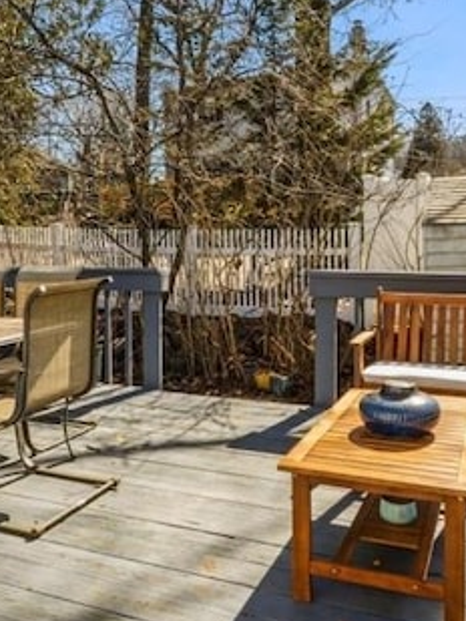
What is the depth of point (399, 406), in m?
2.38
